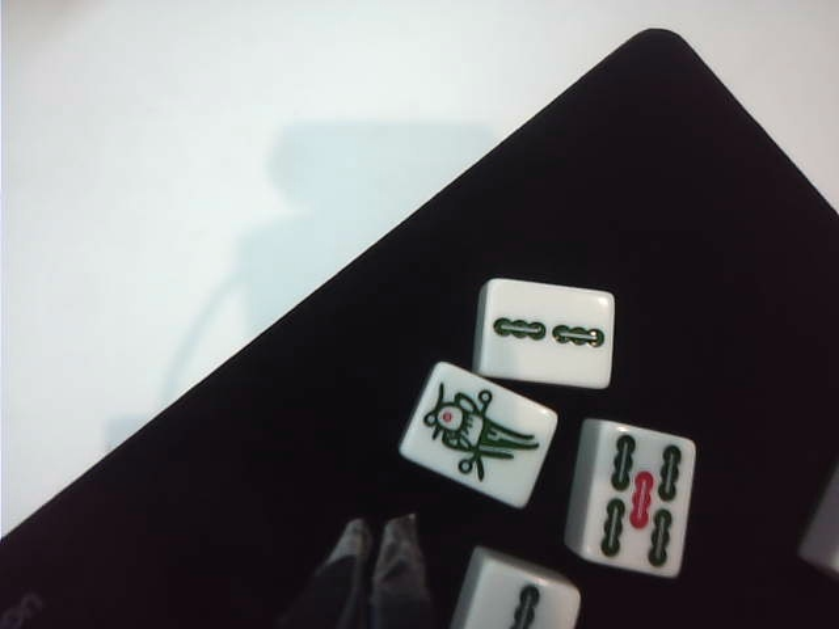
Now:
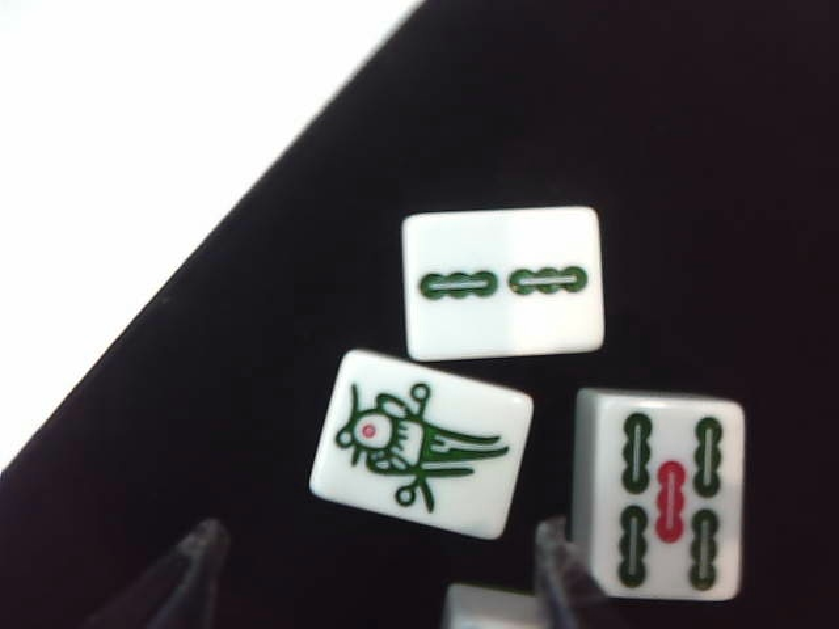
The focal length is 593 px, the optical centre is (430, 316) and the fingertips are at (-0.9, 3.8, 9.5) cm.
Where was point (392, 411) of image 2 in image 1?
[464, 406]
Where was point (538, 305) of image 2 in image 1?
[570, 351]
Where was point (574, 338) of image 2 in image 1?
[591, 378]
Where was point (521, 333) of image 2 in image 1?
[556, 368]
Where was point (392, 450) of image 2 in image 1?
[461, 433]
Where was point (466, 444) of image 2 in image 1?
[510, 437]
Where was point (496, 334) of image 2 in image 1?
[539, 366]
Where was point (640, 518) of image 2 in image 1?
[620, 508]
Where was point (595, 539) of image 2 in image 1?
[588, 518]
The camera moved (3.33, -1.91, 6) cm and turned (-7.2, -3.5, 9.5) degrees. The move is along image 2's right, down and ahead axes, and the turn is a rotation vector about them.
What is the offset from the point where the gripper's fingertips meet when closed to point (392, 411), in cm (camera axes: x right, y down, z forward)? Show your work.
Match in image 1: (464, 406)
Lens distortion: small
With the camera's turn undone = (464, 406) rotated by (7.2, 3.5, -9.5) degrees = (508, 322)
Disparity in x = 508 - 392 = 116 px
Pixels from centre = 508 - 430 = 78 px
Depth = (focal length × move right - pixels from centre × move ahead) / disparity = (593 × 3.33 - 78 × 6) / 116 = (1974.69 - 468) / 116 = 1506.69 / 116 = 13.0 cm
Right of the camera = (x - centre x) × depth / focal length = (392 - 430) × 13.0 / 593 = -0.8 cm
Down from the camera = (y - centre y) × depth / focal length = (411 - 316) × 13.0 / 593 = 2.1 cm
From the fingertips = (right, down, depth) - fingertips = (-0.8, 2.1, 13.0) - (-0.9, 3.8, 9.5) = (0.1, -1.7, 3.5) cm
Between the fingers? no
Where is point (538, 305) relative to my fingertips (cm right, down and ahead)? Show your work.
Match in image 1: (570, 351)
Lens distortion: small
With the camera's turn undone = (570, 351) rotated by (7.2, 3.5, -9.5) degrees = (607, 250)
Disparity in x = 607 - 538 = 69 px
Pixels from centre = 607 - 430 = 177 px
Depth = (focal length × move right - pixels from centre × move ahead) / disparity = (593 × 3.33 - 177 × 6) / 69 = (1974.69 - 1062) / 69 = 912.69 / 69 = 13.2 cm
Right of the camera = (x - centre x) × depth / focal length = (538 - 430) × 13.2 / 593 = 2.4 cm
Down from the camera = (y - centre y) × depth / focal length = (305 - 316) × 13.2 / 593 = -0.2 cm
From the fingertips = (right, down, depth) - fingertips = (2.4, -0.2, 13.2) - (-0.9, 3.8, 9.5) = (3.3, -4.0, 3.7) cm
Between the fingers? no
